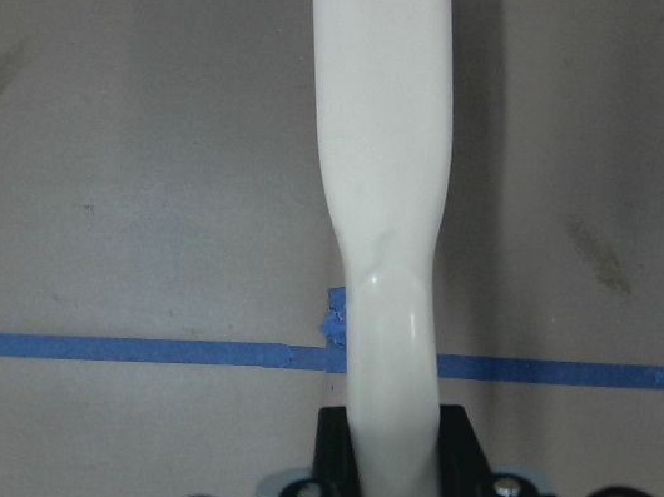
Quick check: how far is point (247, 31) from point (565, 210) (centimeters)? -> 14.8 centimetres
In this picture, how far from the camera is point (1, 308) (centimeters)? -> 25.1 centimetres
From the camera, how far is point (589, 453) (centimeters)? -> 24.0 centimetres
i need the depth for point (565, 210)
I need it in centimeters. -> 23.4 centimetres
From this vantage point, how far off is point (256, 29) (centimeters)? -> 23.5 centimetres
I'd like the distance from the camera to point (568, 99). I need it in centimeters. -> 23.1 centimetres
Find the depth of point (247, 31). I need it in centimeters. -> 23.6 centimetres
